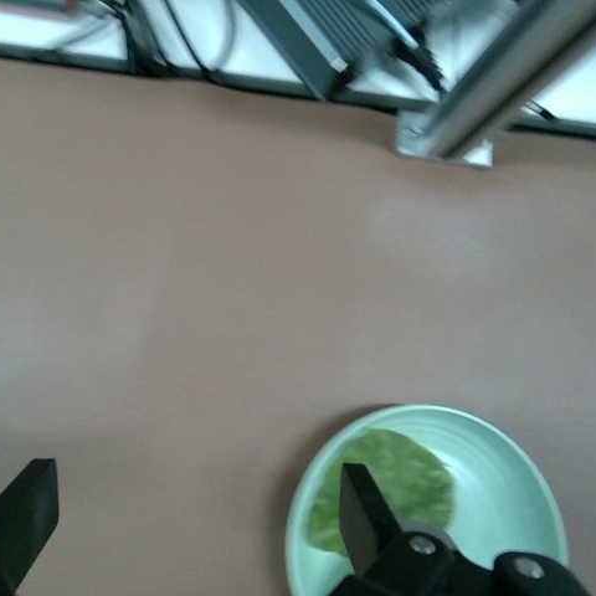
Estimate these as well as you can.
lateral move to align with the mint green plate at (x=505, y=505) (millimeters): right by 214
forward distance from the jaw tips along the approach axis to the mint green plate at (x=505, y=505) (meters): 0.180
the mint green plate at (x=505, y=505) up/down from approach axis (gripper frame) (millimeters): down by 104
